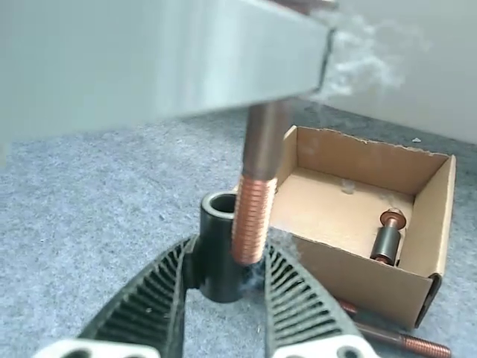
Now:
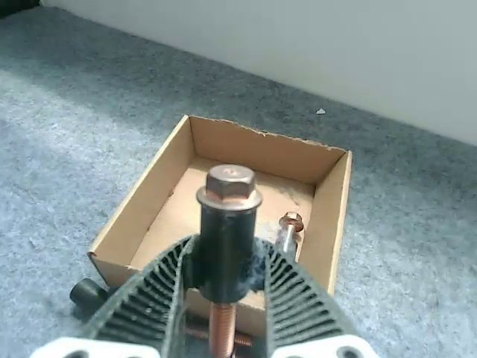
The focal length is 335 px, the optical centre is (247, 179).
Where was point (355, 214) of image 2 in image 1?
[459, 222]
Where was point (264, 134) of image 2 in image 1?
[366, 141]
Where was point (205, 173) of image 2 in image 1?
[307, 179]
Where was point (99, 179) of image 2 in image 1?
[214, 178]
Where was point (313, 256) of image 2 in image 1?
[419, 240]
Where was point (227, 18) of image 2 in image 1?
[327, 63]
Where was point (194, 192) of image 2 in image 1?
[296, 192]
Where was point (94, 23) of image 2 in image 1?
hidden
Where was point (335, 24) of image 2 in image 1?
[431, 61]
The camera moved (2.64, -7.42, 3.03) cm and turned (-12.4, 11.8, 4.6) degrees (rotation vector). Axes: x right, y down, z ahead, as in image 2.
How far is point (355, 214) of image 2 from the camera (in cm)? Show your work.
Same point in image 1: (459, 222)
Lens distortion: small
Without the rotation = (459, 222) rotated by (12.4, -11.8, -4.6) degrees = (372, 135)
Disparity in y = 135 - 214 = -79 px
Pixels from centre = 135 - 179 = -44 px
Depth = (focal length * move down - pixels from centre * move ahead) / disparity = (335 * (-7.42) - (-44) * 3.03) / (-79) = (-2485.7 - (-133.32)) / (-79) = -2352.38 / (-79) = 29.8 cm
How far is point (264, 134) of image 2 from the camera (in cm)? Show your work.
Same point in image 1: (366, 141)
Lens distortion: small
Without the rotation = (366, 141) rotated by (12.4, -11.8, -4.6) degrees = (290, 61)
Disparity in y = 61 - 134 = -73 px
Pixels from centre = 61 - 179 = -118 px
Depth = (focal length * move down - pixels from centre * move ahead) / disparity = (335 * (-7.42) - (-118) * 3.03) / (-73) = (-2485.7 - (-357.54)) / (-73) = -2128.16 / (-73) = 29.2 cm
